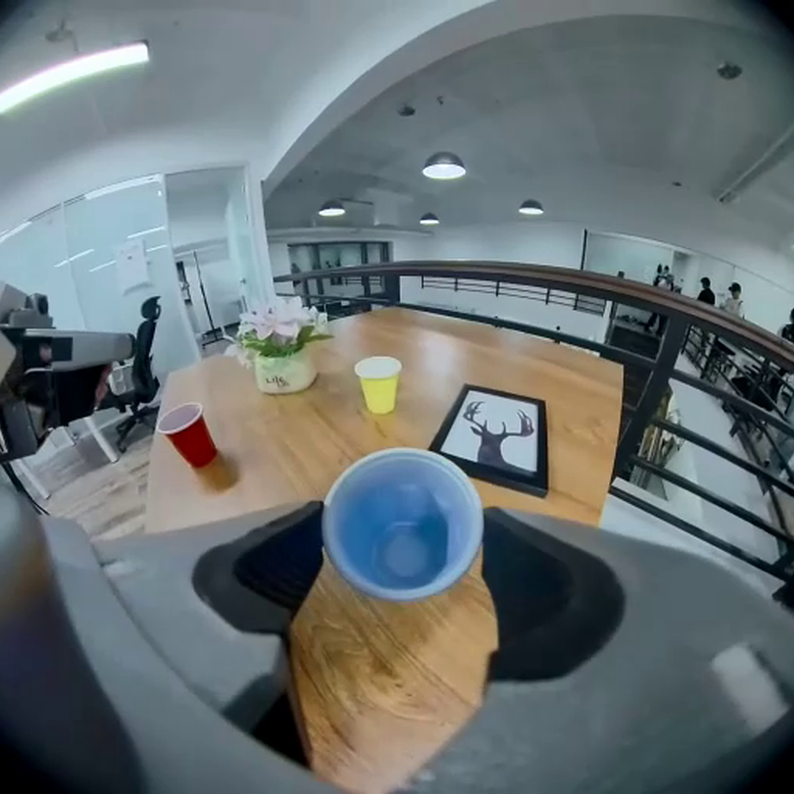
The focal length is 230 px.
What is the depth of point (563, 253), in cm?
404.0
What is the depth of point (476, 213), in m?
4.77
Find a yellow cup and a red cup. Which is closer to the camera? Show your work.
Yellow cup: pixel (377, 372), depth ≈ 36.8 cm
Red cup: pixel (180, 431), depth ≈ 24.1 cm
Depths: 24.1 < 36.8
Closer: red cup
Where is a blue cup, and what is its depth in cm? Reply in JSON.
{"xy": [403, 514], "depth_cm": 10.9}
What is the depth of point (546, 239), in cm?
412.8
